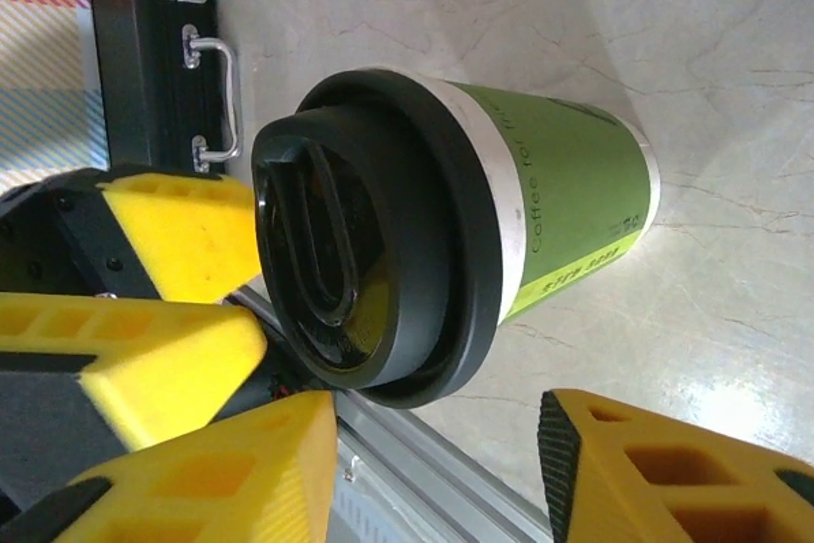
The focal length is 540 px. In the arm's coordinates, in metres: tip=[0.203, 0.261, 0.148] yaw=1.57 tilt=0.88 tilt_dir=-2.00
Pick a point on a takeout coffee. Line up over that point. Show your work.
Takeout coffee: pixel (546, 229)
Spot straight below the gripper: (731, 280)
Gap right in the picture ≈ -0.015 m
Gap up in the picture ≈ 0.026 m
Picture right, in the arm's axes = (cos(yaw), sin(yaw)) = (cos(1.57), sin(1.57)) = (0.001, 1.000)
Picture up, in the arm's axes = (-sin(yaw), cos(yaw)) = (-1.000, 0.001)
Move = gap right × picture right + gap up × picture up = -0.015 × (0.001, 1.000) + 0.026 × (-1.000, 0.001) = (-0.026, -0.015) m
Goal = tip + move = (0.203, 0.261) + (-0.026, -0.015) = (0.177, 0.246) m
Length of the move = √((-0.026)² + (-0.015)²) = 0.030 m
Lined up already (within 0.02 m)? 0.030 ≥ 0.02, so no
